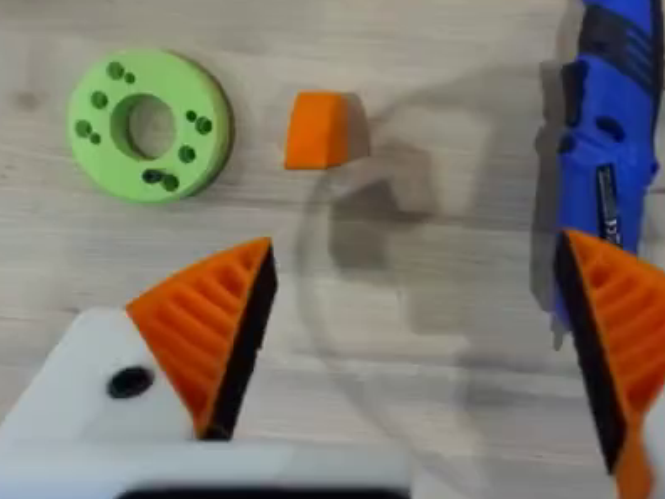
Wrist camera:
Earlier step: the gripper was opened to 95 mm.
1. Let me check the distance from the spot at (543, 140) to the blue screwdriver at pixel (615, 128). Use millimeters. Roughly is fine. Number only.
48
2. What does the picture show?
A gripper with two ribbed orange fingers is held above a pale wooden surface with a green ring, a small orange block and a blue power tool on it.
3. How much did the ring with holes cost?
I can't tell from the photo how much the ring cost.
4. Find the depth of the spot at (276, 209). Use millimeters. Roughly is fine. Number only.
378
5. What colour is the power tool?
The power tool is blue.
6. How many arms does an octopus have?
Eight arms
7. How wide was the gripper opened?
95 mm
